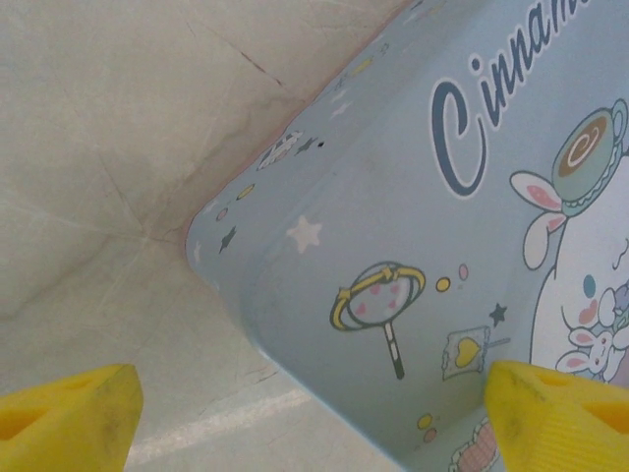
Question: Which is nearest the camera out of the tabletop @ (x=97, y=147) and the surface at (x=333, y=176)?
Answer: The surface at (x=333, y=176)

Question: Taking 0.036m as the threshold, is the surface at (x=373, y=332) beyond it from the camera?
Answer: Yes

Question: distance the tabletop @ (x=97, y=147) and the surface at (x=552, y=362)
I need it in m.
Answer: 0.144m

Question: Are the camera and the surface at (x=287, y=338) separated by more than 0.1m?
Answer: No

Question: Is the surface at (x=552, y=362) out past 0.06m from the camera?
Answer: Yes

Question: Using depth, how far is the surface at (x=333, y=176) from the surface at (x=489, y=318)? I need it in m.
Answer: 0.052m

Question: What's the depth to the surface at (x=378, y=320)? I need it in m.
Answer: 0.074m

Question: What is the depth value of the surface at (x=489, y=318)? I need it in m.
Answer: 0.089m

